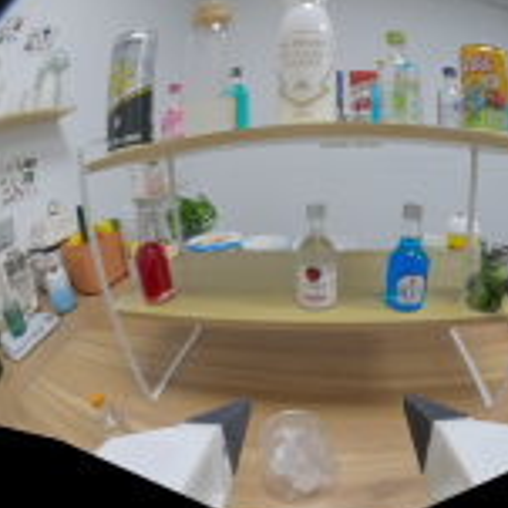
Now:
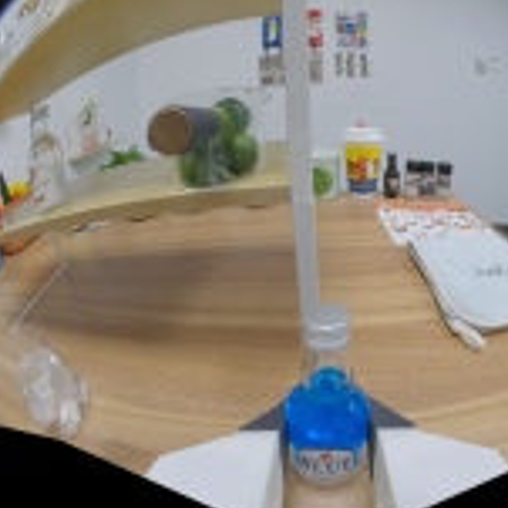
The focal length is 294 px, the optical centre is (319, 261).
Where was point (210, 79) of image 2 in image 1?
hidden
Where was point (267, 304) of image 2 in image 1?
[441, 369]
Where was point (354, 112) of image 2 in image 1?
[408, 176]
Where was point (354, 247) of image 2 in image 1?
hidden
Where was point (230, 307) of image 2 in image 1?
[416, 373]
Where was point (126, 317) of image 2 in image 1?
[327, 386]
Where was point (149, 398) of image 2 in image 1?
[394, 444]
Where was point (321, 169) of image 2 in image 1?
hidden
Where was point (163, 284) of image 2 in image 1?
[344, 355]
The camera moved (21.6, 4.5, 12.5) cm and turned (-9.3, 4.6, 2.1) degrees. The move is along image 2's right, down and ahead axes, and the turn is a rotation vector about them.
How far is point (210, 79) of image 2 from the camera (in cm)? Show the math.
In image 1: hidden, so can't triangulate
Depth by eye: about 158.5 cm
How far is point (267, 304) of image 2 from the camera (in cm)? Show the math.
In image 1: (441, 369)
Lens distortion: too large to triangulate
Depth by eye: about 31.8 cm
